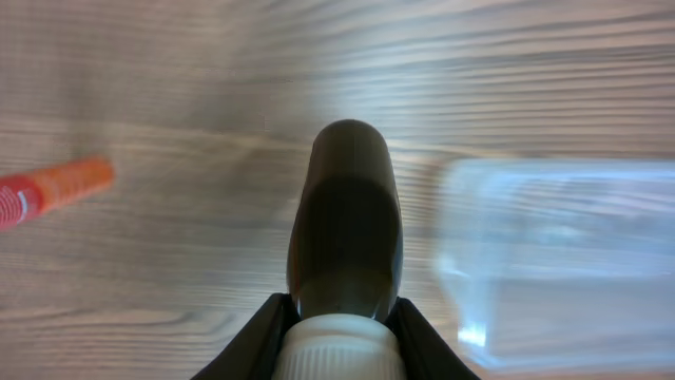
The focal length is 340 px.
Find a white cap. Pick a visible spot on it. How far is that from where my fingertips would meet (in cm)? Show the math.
Where the fingertips would meet: pixel (335, 312), depth ≈ 9.5 cm
White cap: pixel (341, 346), depth ≈ 6.6 cm
Ahead = object depth − fingertip depth = 6.6 − 9.5 = -2.9 cm
Right of the fingertips ≈ 0.1 cm
Down from the fingertips ≈ -0.4 cm
Straight-line distance = √(ahead² + right² + down²) = √((-2.9)² + 0.1² + (-0.4)²) = 2.9 cm
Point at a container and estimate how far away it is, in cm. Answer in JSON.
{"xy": [556, 258], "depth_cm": 31.6}
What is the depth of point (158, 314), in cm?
30.0
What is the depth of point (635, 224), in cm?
31.3
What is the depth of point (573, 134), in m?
0.288
